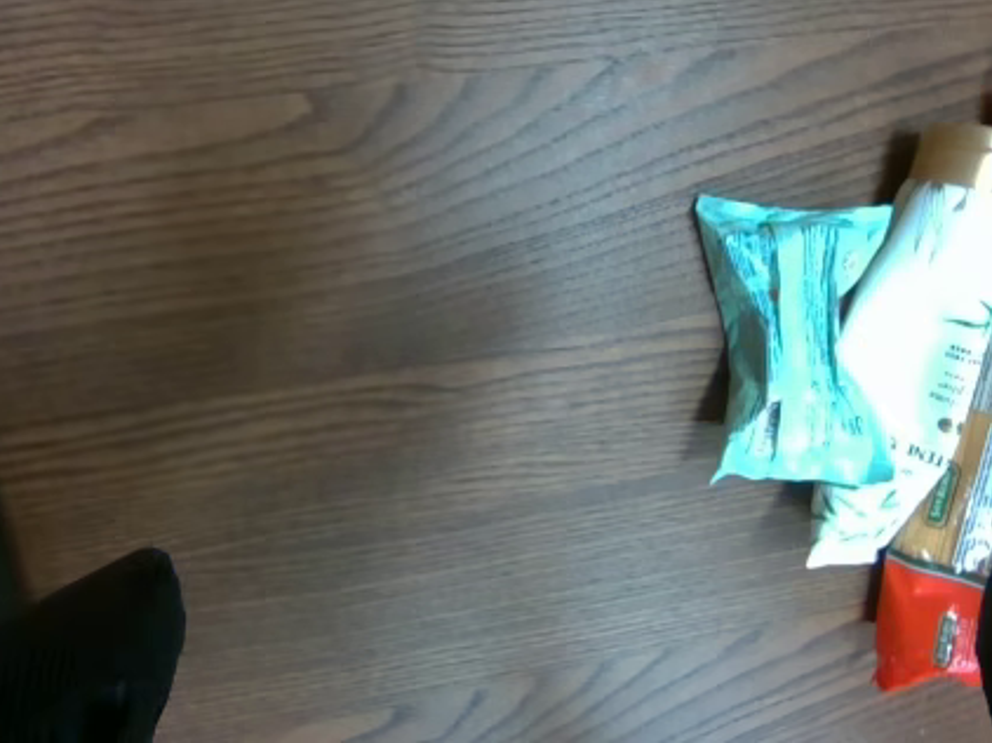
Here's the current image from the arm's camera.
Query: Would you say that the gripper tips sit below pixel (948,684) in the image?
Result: No.
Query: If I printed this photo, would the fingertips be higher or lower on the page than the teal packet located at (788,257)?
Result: In the photo, the fingertips appear lower than the teal packet located at (788,257).
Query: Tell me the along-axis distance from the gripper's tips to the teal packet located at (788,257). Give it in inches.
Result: Approx. 9.2 in.
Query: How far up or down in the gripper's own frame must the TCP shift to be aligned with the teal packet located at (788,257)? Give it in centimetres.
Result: You'd move 4.5 cm down.
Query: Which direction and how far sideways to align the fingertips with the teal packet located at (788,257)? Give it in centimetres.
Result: It comes to 9.3 cm to the right.
